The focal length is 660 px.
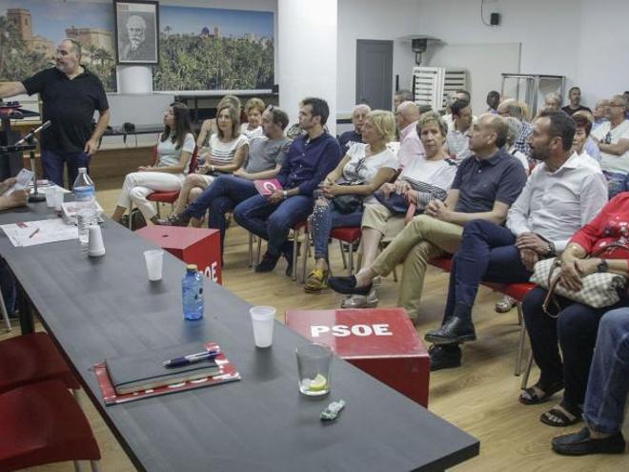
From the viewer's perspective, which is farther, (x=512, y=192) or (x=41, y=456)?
(x=512, y=192)

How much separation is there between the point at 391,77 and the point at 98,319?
11281 mm

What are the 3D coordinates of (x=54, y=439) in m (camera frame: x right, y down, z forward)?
(-0.69, 0.54, 1.76)

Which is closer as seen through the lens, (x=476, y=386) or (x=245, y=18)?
(x=476, y=386)

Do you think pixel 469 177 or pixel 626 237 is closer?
pixel 626 237

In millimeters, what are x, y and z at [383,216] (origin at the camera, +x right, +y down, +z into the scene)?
(451, -124, 4285)

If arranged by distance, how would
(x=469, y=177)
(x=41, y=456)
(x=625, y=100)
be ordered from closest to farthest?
1. (x=41, y=456)
2. (x=469, y=177)
3. (x=625, y=100)

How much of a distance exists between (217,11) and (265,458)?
10017mm

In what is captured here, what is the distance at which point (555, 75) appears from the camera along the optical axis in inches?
404

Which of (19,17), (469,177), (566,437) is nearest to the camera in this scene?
(566,437)

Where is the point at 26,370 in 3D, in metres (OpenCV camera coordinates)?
(-0.95, 0.44, 2.19)

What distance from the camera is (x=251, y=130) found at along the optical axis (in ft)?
20.4

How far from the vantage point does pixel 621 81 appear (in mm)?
9342

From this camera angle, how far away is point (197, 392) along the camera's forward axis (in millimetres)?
1557

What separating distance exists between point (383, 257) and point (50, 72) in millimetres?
2960

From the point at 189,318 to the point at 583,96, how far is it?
945cm

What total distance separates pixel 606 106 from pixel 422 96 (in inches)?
195

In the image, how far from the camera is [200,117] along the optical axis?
1008cm

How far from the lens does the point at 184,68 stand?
33.4 ft

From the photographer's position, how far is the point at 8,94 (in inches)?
178

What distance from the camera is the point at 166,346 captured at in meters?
1.78

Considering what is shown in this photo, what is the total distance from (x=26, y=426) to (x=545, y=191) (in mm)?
2571

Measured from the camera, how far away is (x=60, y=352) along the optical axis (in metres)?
1.82
